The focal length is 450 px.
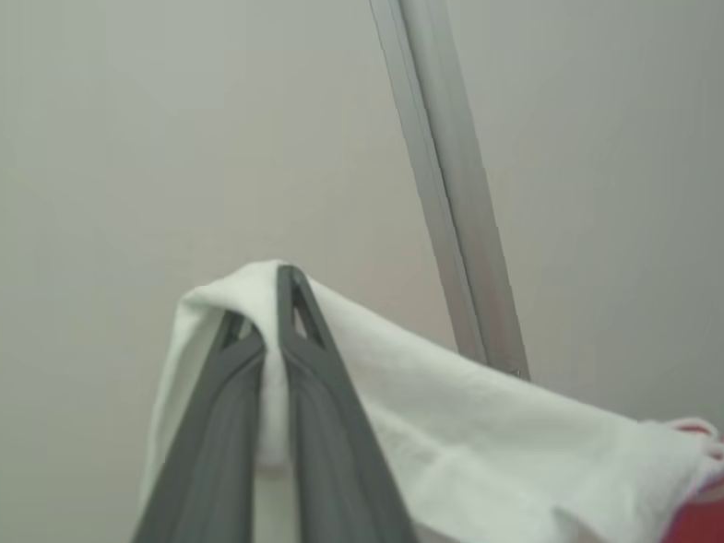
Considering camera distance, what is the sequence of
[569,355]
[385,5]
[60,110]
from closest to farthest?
[60,110], [385,5], [569,355]

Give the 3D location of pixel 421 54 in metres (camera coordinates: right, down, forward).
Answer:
(0.058, -0.208, 0.438)

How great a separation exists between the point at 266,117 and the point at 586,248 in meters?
0.33

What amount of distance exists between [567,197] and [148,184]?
1.285ft

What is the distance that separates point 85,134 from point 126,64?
6.6 centimetres

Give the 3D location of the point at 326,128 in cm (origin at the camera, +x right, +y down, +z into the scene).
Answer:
(-3.0, -12.5, 39.2)

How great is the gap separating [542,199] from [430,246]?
4.94 inches

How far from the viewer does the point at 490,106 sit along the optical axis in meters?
0.45

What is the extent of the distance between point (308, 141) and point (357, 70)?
78 millimetres

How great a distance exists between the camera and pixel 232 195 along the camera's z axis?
37.0cm

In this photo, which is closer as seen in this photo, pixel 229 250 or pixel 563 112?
pixel 229 250

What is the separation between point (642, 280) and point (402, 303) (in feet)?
0.85

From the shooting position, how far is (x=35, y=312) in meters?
0.32

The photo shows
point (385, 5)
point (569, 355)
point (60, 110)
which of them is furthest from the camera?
point (569, 355)

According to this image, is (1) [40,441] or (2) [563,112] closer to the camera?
(1) [40,441]

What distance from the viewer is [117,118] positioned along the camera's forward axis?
33.5 cm

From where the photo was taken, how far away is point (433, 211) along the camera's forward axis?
427mm

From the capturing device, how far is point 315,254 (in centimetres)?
39.1

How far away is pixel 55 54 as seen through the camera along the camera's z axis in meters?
0.32

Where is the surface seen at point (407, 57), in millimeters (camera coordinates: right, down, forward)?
(44, -207, 440)

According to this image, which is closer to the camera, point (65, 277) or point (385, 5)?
point (65, 277)

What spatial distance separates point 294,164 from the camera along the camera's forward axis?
385mm

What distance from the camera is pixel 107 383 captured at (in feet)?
1.12
